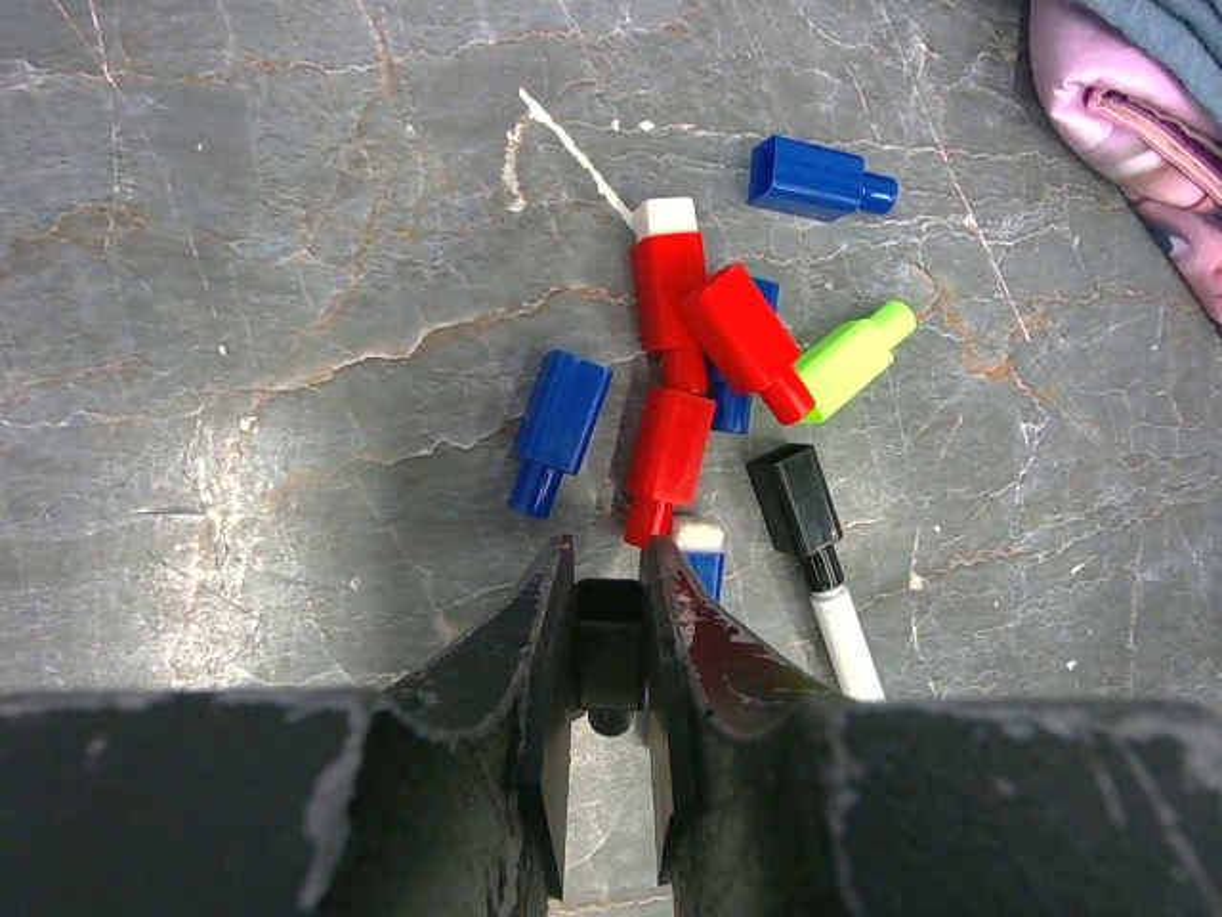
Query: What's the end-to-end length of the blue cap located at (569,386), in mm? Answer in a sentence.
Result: In real life, the blue cap located at (569,386) is about 33 mm long.
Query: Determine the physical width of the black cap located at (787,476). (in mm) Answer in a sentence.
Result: Width-wise, the black cap located at (787,476) comes in at 15 mm.
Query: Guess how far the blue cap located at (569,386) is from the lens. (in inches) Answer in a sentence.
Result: The blue cap located at (569,386) is at a depth of 6 in.
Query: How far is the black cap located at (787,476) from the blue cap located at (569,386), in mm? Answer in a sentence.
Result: A straight line from the black cap located at (787,476) to the blue cap located at (569,386) would be 52 mm long.
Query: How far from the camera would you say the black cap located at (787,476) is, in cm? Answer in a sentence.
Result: Relative to the camera, the black cap located at (787,476) sits at a depth of 16 cm.
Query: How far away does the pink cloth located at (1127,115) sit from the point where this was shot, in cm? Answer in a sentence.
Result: The pink cloth located at (1127,115) appears at a camera distance of 18 cm.
